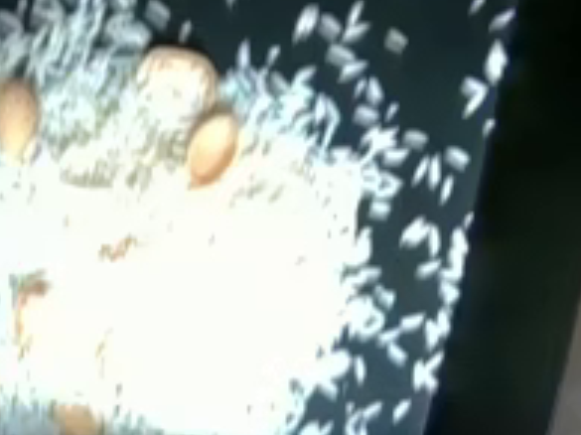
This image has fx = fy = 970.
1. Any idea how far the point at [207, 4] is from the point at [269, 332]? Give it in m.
0.084 metres or so.
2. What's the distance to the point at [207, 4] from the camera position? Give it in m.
It's about 0.237 metres away.
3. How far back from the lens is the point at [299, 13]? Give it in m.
Close to 0.244 metres.
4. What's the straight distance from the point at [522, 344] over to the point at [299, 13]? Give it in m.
About 0.099 metres.
